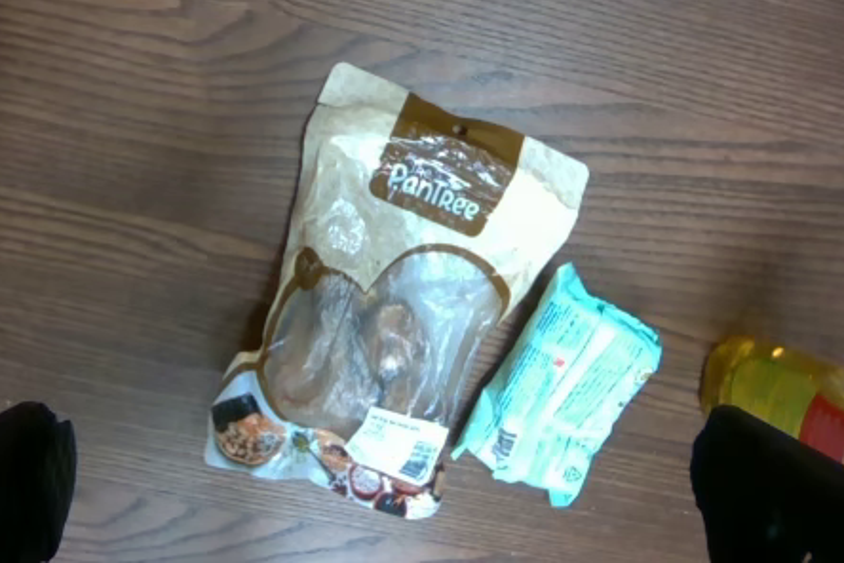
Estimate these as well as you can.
Suppose a pointer is wrongly resting on the brown snack pouch @ 438,198 instead of the teal packet @ 580,364. To fix it, should it slide left or right in the picture?
right
Suppose the brown snack pouch @ 438,198 gets carried past the teal packet @ 580,364 to its far side. Would it go right or left across the image?
right
